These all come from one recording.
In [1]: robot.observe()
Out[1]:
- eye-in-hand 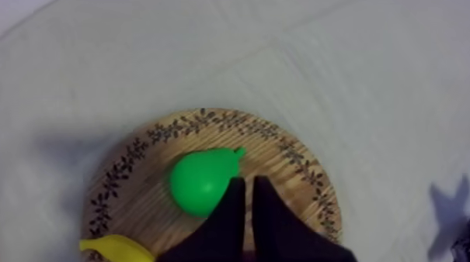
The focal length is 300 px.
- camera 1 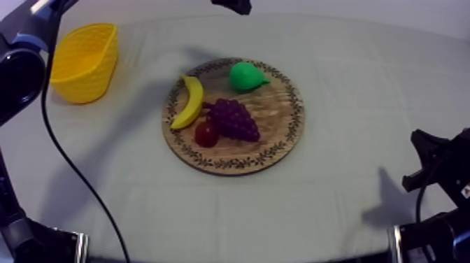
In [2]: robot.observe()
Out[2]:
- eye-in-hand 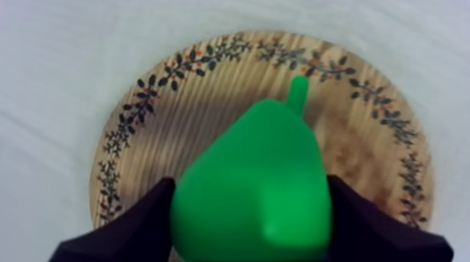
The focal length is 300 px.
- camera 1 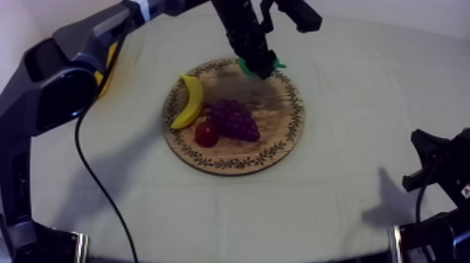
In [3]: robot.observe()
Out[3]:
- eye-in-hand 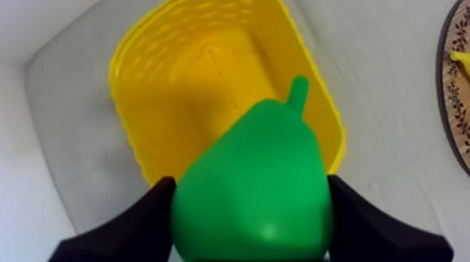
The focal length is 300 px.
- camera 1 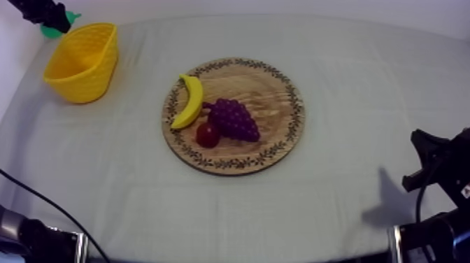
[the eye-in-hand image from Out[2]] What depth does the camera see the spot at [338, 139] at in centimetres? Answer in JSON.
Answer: {"result_cm": 24.9}
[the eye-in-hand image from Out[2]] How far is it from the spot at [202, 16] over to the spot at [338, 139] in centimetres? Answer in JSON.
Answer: {"result_cm": 16.1}
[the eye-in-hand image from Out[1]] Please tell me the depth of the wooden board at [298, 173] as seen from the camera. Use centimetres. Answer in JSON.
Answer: {"result_cm": 37.5}
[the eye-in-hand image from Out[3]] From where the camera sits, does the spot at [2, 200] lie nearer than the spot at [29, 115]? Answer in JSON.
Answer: {"result": true}
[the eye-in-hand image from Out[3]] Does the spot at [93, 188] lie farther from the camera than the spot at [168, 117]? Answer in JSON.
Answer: {"result": true}
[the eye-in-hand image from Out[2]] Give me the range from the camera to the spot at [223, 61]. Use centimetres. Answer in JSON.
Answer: {"result_cm": 24.3}
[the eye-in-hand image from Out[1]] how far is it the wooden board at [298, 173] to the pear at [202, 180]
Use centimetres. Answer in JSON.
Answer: {"result_cm": 13.8}
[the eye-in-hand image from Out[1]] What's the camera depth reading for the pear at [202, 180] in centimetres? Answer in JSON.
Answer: {"result_cm": 29.7}
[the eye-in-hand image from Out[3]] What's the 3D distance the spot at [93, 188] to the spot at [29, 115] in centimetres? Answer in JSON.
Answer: {"result_cm": 18.3}
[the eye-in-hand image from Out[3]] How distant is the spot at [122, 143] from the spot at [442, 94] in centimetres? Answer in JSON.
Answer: {"result_cm": 43.7}
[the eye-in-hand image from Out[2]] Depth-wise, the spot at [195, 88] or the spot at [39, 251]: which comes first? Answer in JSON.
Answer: {"result": "spot at [195, 88]"}
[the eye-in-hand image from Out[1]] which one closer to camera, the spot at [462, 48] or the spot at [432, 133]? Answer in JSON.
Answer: {"result": "spot at [432, 133]"}
